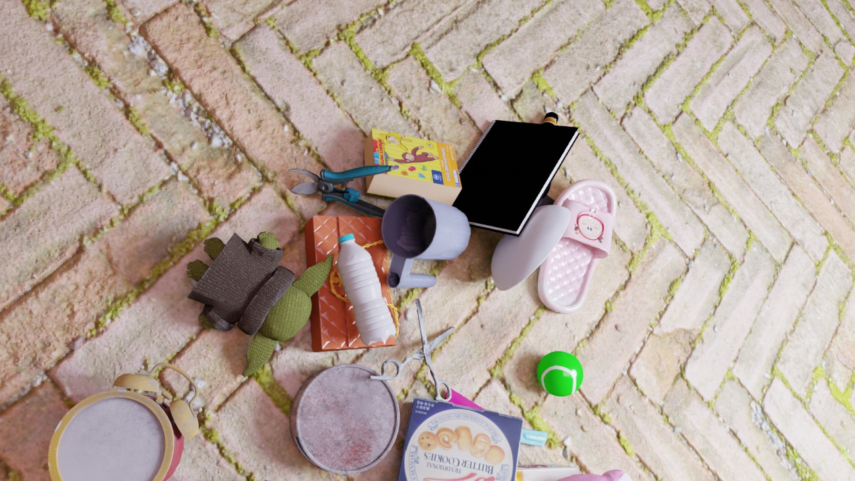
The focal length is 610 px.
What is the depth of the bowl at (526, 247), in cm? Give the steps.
Endpoints: (493, 281), (567, 208)
Actual size ≈ 14.7 cm
Apparent size = sqrt((567 - 493)^2 + (281 - 208)^2) = 104 px
Depth = focal length * actual size / apparent size = 610 * 14.7 / 104 = 86.2 cm
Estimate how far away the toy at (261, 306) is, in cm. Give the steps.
Endpoints: (189, 296), (333, 257)
Actual size ≈ 18.1 cm
Apparent size = sqrt((333 - 189)^2 + (296 - 257)^2) = 149 px
Depth = focal length * actual size / apparent size = 610 * 18.1 / 149 = 74.1 cm
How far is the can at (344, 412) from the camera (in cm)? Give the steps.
Endpoints: (345, 363), (345, 474)
Actual size ≈ 13.8 cm
Apparent size = 474 - 363 = 111 px
Depth = focal length * actual size / apparent size = 610 * 13.8 / 111 = 75.8 cm
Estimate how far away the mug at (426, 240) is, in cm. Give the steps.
Endpoints: (416, 194), (416, 287)
Actual size ≈ 12.6 cm
Apparent size = 287 - 194 = 93 px
Depth = focal length * actual size / apparent size = 610 * 12.6 / 93 = 82.6 cm
